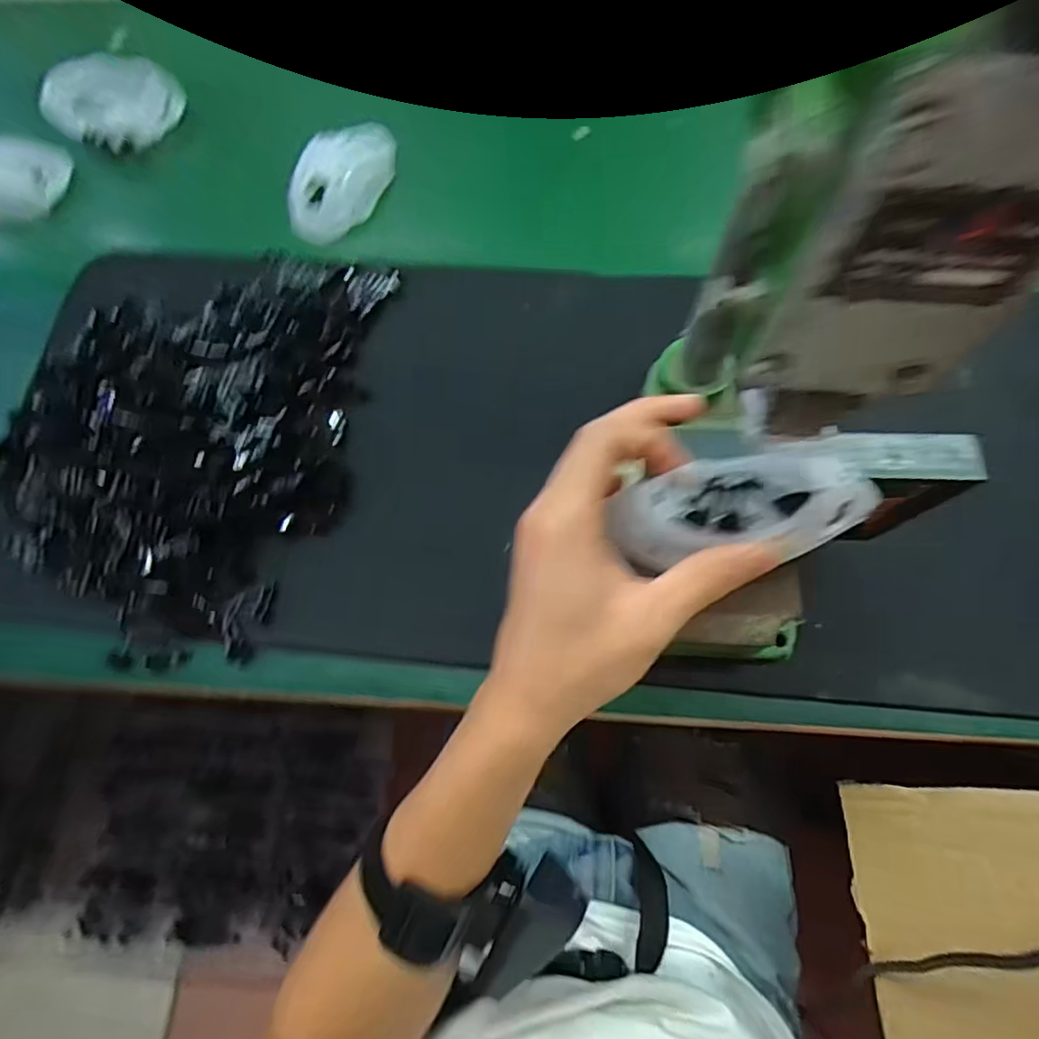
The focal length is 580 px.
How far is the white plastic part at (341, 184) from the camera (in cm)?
49.8
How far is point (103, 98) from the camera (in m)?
0.534
